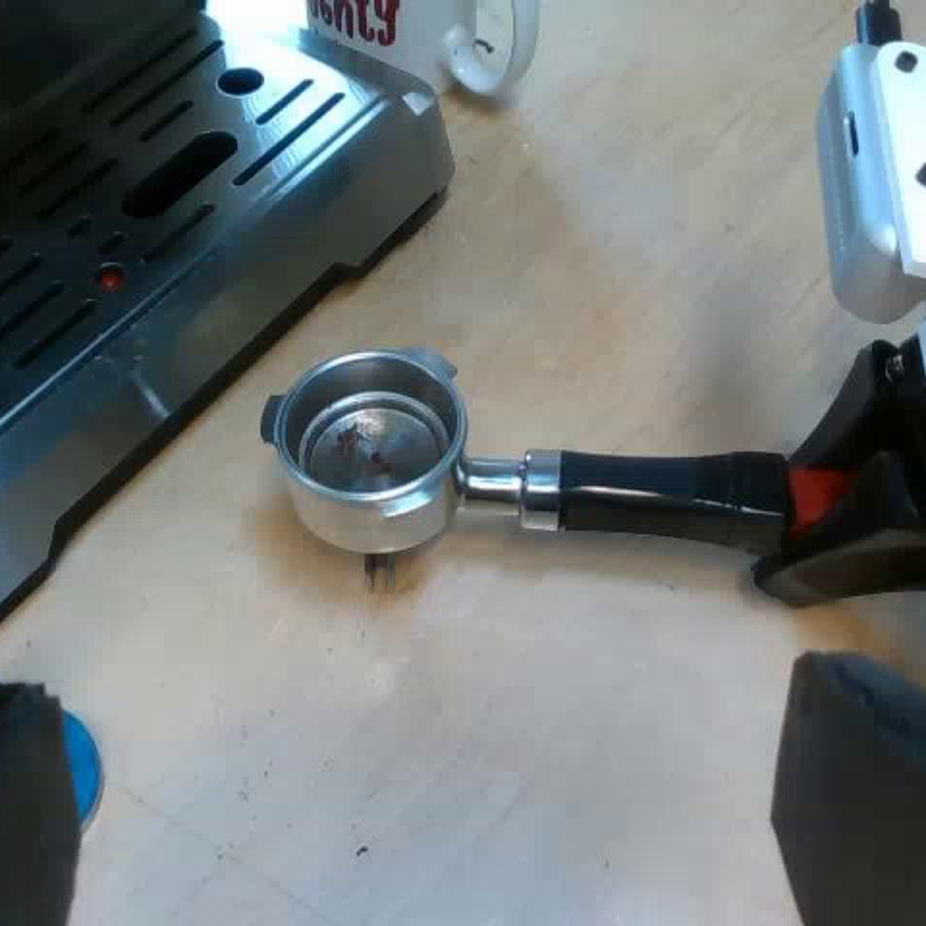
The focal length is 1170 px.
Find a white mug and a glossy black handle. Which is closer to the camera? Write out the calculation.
White mug: at (421, 37), depth ≈ 52.8 cm
Glossy black handle: at (730, 500), depth ≈ 36.1 cm
Depths: 36.1 < 52.8
Closer to the camera: glossy black handle
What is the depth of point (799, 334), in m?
0.47
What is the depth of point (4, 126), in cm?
45.7
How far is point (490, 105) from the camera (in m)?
0.56
